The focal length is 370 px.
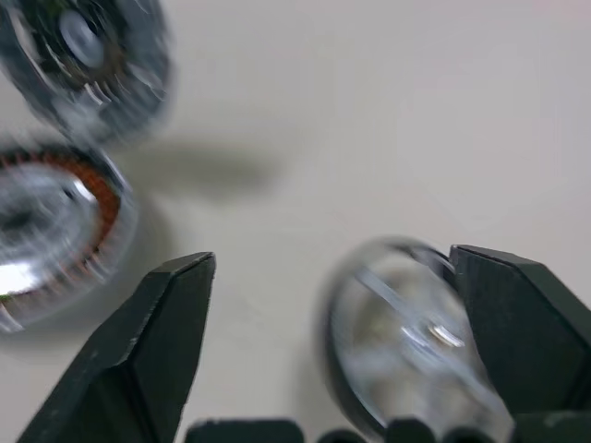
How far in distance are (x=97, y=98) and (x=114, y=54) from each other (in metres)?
0.023

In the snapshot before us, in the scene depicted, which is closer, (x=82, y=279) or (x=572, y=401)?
(x=572, y=401)

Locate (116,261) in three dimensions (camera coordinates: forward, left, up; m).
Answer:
(0.156, 0.075, -0.017)

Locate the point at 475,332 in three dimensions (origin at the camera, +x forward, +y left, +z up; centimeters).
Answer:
(8.8, -4.5, -2.7)

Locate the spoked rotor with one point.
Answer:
(405,337)

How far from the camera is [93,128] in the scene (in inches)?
6.77

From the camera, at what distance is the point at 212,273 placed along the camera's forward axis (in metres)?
0.104

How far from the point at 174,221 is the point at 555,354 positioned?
171mm

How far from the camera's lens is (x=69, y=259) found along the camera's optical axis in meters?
0.153

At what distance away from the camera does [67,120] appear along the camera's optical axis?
6.79 inches

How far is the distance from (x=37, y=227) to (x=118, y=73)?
7.7 cm

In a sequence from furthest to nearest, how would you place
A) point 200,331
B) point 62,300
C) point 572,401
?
1. point 62,300
2. point 200,331
3. point 572,401

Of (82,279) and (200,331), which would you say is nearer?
(200,331)

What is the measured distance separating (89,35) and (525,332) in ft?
0.614

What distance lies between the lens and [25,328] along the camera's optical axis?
16.0 cm

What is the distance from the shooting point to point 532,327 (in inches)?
2.74

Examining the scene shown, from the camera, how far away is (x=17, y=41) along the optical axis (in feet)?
0.505

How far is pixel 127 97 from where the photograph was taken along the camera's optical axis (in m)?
0.163
